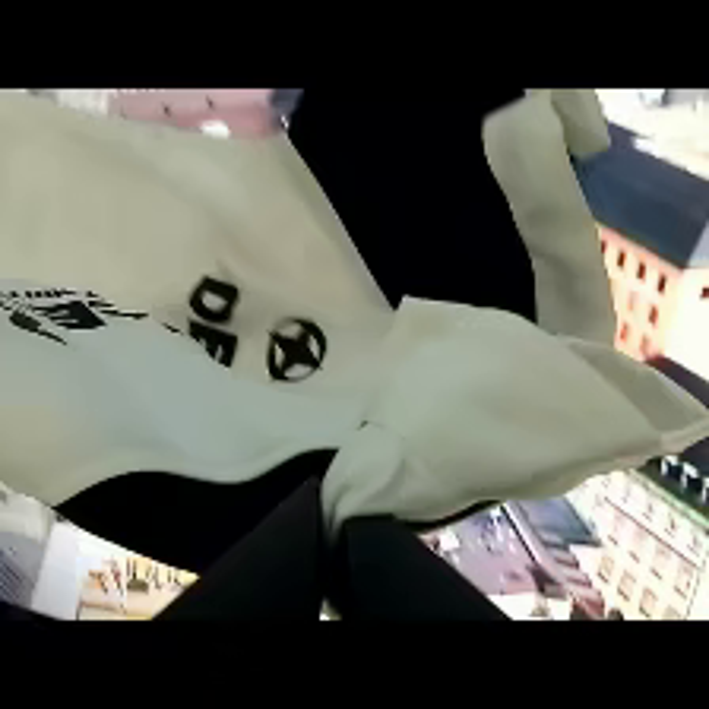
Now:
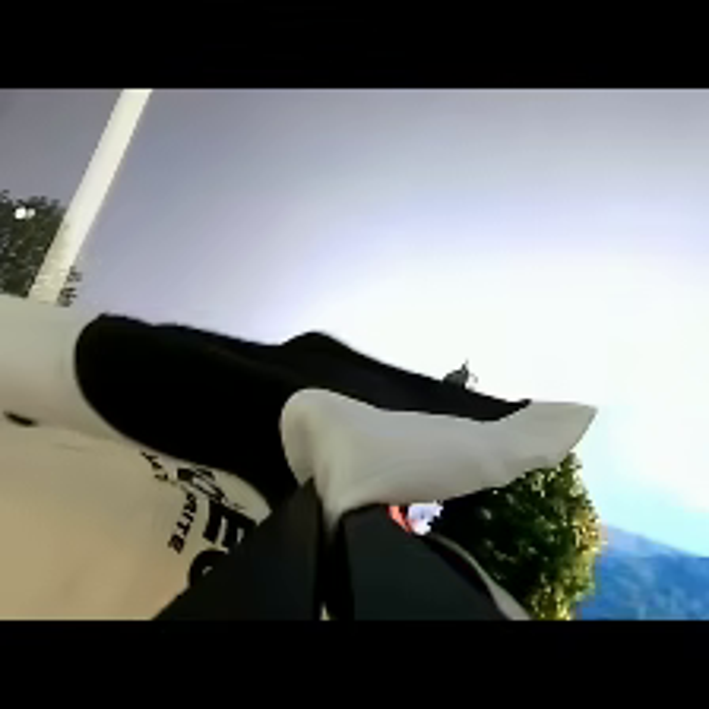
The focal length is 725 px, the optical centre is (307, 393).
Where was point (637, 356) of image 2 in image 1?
out of view
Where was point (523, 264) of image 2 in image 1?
out of view
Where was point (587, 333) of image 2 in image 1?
out of view
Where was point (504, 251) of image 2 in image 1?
out of view
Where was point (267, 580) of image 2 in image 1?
on the gripper
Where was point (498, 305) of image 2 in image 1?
out of view
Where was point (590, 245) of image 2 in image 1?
out of view
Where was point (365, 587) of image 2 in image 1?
on the gripper
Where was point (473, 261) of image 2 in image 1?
out of view
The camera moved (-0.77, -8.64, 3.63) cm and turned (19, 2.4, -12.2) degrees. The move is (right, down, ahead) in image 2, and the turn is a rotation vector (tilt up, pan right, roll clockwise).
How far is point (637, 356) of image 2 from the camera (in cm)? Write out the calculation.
Match in image 1: out of view, so can't triangulate
Depth by eye ≈ 43.4 cm
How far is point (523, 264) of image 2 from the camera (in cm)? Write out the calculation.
Match in image 1: out of view, so can't triangulate
Depth by eye ≈ 47.8 cm
